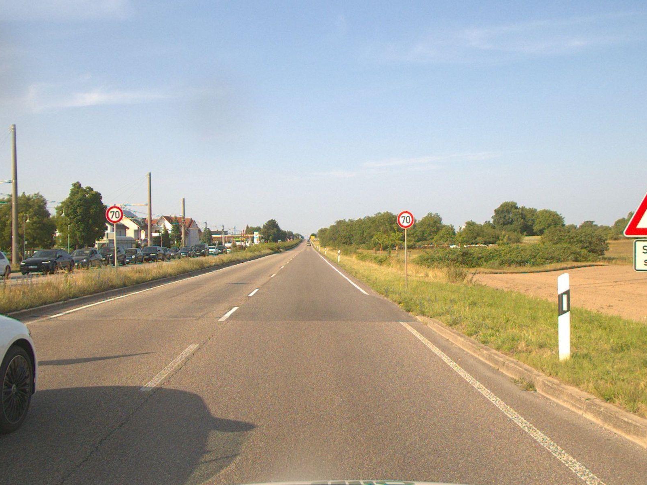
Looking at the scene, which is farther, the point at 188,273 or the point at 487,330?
the point at 188,273

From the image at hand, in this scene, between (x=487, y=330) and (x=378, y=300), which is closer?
(x=487, y=330)

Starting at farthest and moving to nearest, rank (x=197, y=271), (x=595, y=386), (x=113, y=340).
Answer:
(x=197, y=271) → (x=113, y=340) → (x=595, y=386)

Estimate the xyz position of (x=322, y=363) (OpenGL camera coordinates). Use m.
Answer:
(-0.02, -1.52, -8.57)

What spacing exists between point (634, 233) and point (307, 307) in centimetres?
1025

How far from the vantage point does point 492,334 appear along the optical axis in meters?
9.91

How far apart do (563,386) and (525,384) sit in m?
0.74

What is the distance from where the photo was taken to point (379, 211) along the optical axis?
2268cm

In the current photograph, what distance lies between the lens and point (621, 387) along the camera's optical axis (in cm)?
603

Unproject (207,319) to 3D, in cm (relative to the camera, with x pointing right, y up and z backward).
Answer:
(-237, -150, -1339)

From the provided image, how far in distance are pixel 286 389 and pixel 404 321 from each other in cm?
646

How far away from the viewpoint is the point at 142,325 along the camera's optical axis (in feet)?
40.9

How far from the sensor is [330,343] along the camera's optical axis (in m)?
10.3

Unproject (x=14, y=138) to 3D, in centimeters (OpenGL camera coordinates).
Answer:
(-2641, 847, -5596)

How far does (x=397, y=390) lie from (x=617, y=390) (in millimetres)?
2207

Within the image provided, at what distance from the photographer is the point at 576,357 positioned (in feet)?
24.7

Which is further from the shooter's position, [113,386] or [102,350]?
[102,350]

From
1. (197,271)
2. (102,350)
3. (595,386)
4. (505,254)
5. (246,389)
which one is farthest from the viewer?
(505,254)

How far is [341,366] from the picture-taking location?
8468mm

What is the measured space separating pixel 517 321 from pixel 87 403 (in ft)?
24.5

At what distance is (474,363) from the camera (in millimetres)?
8732

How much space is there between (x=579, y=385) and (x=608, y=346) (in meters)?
2.70

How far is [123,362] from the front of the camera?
862 cm
